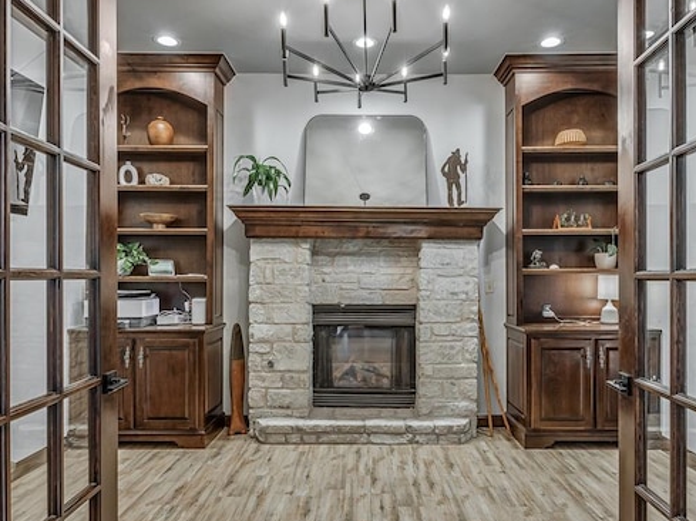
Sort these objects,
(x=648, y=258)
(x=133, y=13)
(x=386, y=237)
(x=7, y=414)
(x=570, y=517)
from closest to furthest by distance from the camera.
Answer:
(x=7, y=414) → (x=648, y=258) → (x=570, y=517) → (x=133, y=13) → (x=386, y=237)

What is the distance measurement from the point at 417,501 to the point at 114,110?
249cm

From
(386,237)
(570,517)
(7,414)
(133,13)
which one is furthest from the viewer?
(386,237)

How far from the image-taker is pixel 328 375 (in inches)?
182

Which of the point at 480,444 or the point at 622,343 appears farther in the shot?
the point at 480,444

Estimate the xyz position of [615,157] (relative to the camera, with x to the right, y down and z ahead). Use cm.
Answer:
(214, -83, 455)

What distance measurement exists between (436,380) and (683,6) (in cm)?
334

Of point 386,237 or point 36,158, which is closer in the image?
point 36,158

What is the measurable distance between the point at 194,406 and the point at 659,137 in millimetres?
3557

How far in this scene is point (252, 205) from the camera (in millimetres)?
4398

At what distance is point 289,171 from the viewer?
4761 mm

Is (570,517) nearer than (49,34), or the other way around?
(49,34)

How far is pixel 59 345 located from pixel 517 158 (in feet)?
12.2

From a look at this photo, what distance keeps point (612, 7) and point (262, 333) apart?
324 centimetres

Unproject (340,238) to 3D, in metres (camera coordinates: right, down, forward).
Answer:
(-0.05, -0.17, 4.37)

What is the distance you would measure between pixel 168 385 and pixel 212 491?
1.09 metres

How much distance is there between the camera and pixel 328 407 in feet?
15.0

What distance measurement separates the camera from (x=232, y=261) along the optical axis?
4.73 m

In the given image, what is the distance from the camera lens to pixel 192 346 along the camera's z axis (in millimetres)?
4161

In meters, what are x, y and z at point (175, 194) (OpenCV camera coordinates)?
(-1.40, -0.54, 4.68)

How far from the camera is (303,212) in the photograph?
14.1 feet

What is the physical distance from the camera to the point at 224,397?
4725 mm

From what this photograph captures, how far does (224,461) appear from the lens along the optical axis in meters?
3.87
